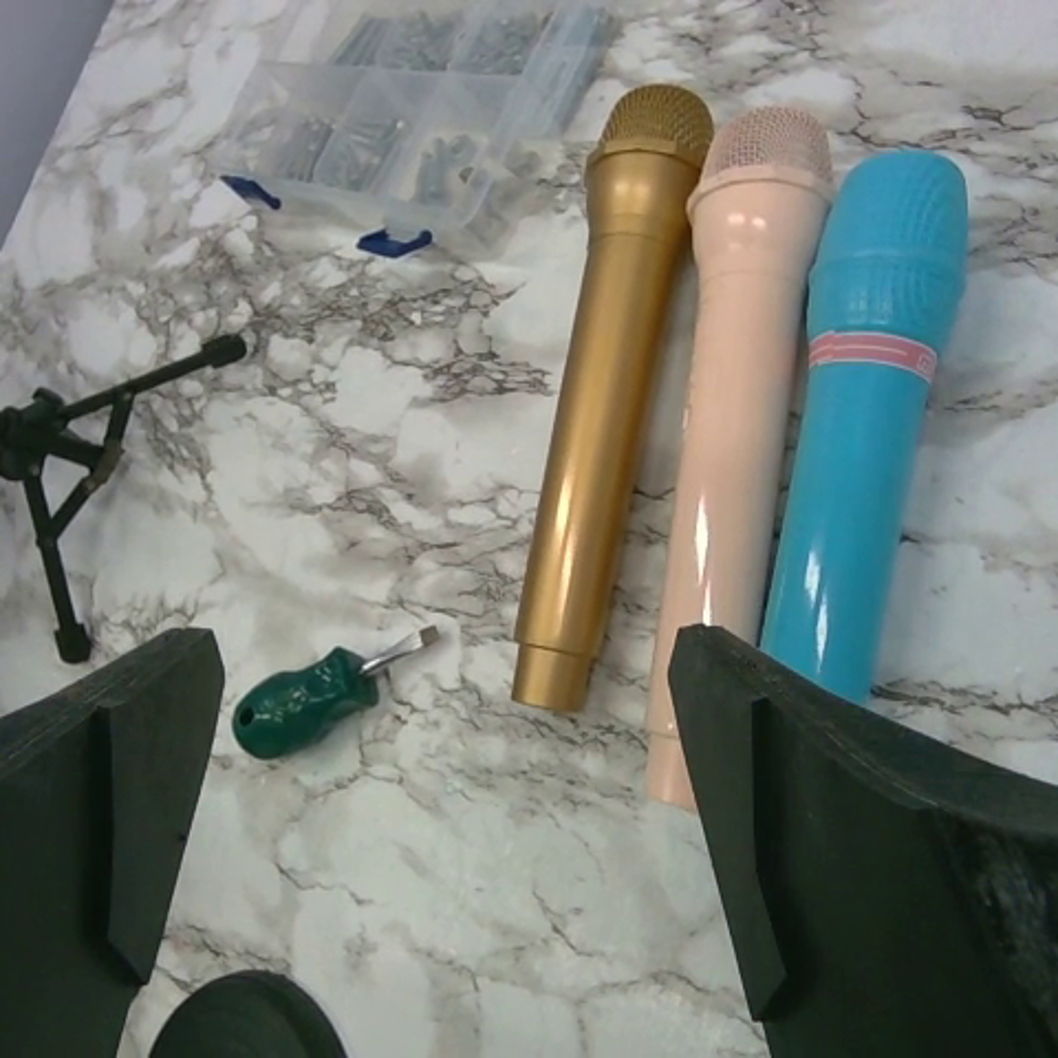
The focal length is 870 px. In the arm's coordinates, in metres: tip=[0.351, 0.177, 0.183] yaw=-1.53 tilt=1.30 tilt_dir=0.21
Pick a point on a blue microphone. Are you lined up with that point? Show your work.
Blue microphone: at (893, 254)
Spot straight below the gripper: (730, 752)
Error right in the picture ≈ 0.079 m
Error up in the picture ≈ 0.131 m
Picture right, in the arm's axes = (cos(yaw), sin(yaw)) = (cos(-1.53), sin(-1.53)) = (0.041, -0.999)
Picture up, in the arm's axes = (-sin(yaw), cos(yaw)) = (0.999, 0.041)
Move = error right · picture right + error up · picture up = 0.079 · (0.041, -0.999) + 0.131 · (0.999, 0.041) = (0.134, -0.074) m
Goal = tip + move = (0.351, 0.177) + (0.134, -0.074) = (0.485, 0.103) m
Distance to move = √(0.134² + (-0.074)²) = 0.153 m
Lined up (within 0.02 m)? 0.153 ≥ 0.02, so no
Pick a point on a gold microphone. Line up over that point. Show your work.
Gold microphone: at (646, 159)
Spot straight below the gripper: (730, 752)
Error right in the picture ≈ 0.010 m (measured in the arm's xy plane; from this camera angle, the point appears left of the landing spot)
Error up in the picture ≈ 0.203 m
Picture right, in the arm's axes = (cos(yaw), sin(yaw)) = (cos(-1.53), sin(-1.53)) = (0.041, -0.999)
Picture up, in the arm's axes = (-sin(yaw), cos(yaw)) = (0.999, 0.041)
Move = error right · picture right + error up · picture up = 0.010 · (0.041, -0.999) + 0.203 · (0.999, 0.041) = (0.203, -0.002) m
Goal = tip + move = (0.351, 0.177) + (0.203, -0.002) = (0.554, 0.175) m
Distance to move = √(0.203² + (-0.002)²) = 0.203 m
Already lined up (within 0.02 m)? 0.203 ≥ 0.02, so no
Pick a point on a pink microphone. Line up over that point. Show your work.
Pink microphone: at (761, 203)
Spot straight below the gripper: (730, 752)
Error right in the picture ≈ 0.046 m
Error up in the picture ≈ 0.164 m
Picture right, in the arm's axes = (cos(yaw), sin(yaw)) = (cos(-1.53), sin(-1.53)) = (0.041, -0.999)
Picture up, in the arm's axes = (-sin(yaw), cos(yaw)) = (0.999, 0.041)
Move = error right · picture right + error up · picture up = 0.046 · (0.041, -0.999) + 0.164 · (0.999, 0.041) = (0.166, -0.039) m
Goal = tip + move = (0.351, 0.177) + (0.166, -0.039) = (0.517, 0.138) m
Distance to move = √(0.166² + (-0.039)²) = 0.171 m
Already lined up (within 0.02 m)? 0.171 ≥ 0.02, so no
